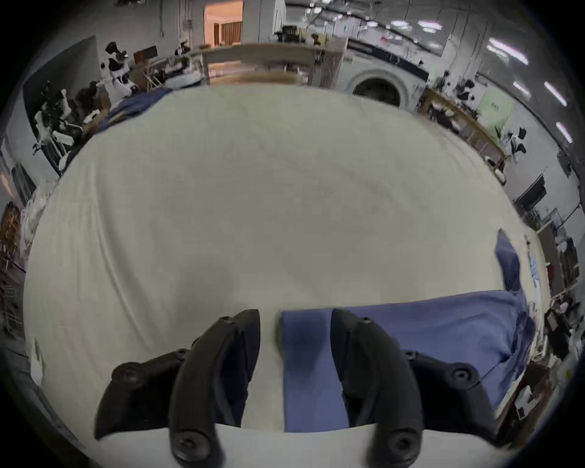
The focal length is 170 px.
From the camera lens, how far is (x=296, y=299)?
0.140 meters

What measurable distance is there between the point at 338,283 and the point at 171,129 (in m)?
0.401

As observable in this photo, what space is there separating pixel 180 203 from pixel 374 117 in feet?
1.621

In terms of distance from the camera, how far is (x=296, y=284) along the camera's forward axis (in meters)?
0.146

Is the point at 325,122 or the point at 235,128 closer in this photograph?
the point at 235,128

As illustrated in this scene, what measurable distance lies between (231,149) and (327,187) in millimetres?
151

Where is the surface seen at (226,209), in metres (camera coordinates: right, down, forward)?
(-0.070, -0.027, 0.175)

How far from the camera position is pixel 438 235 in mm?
193

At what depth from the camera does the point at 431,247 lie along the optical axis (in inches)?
7.18

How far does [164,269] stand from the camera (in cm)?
13.5

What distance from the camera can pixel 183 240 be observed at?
0.152m

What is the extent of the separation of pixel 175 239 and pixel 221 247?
0.052 m

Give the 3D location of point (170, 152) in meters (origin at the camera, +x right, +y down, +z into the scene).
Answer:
(-0.198, -0.133, 0.216)

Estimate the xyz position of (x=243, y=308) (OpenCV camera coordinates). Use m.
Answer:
(-0.041, 0.061, 0.131)

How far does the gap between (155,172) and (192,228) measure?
0.439 feet

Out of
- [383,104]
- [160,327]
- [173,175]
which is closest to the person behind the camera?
[160,327]

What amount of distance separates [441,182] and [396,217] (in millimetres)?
204

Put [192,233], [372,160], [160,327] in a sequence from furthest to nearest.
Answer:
1. [372,160]
2. [192,233]
3. [160,327]

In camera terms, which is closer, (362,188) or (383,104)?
(362,188)

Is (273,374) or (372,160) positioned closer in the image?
(273,374)

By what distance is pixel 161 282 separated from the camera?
0.421 ft

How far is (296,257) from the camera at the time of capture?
0.159m

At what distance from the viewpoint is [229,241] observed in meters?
0.158
